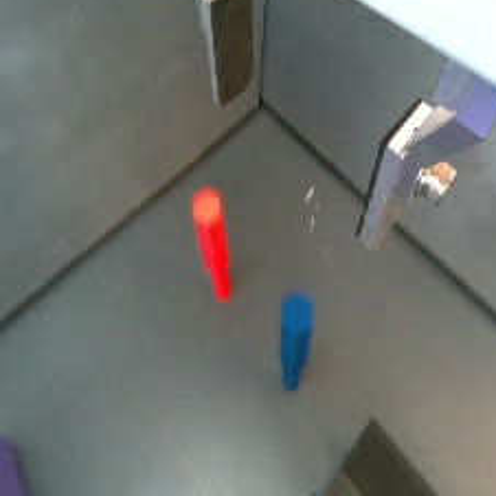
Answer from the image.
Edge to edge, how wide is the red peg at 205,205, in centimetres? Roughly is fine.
roughly 2 centimetres
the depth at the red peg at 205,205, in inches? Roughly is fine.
roughly 10 inches
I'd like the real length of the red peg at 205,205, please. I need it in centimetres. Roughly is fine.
roughly 10 centimetres
